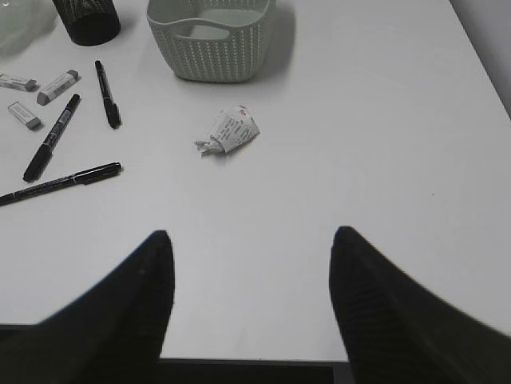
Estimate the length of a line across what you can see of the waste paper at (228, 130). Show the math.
Real span ≈ 7.3 cm
Endpoints: (198, 148), (253, 116)
Span in the image = √((253 - 198)² + (148 - 116)²) = 64 px
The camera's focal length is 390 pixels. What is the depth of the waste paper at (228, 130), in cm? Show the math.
Distance = focal length · real span / span in the image = 390 · 7.3 / 64 = 44.5 cm
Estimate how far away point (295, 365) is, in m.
0.308
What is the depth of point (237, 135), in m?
0.434
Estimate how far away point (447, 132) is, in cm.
44.1
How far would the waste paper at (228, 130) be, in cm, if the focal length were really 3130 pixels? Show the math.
Distance = focal length · real span / span in the image = 3130 · 7.3 / 64 = 357.0 cm
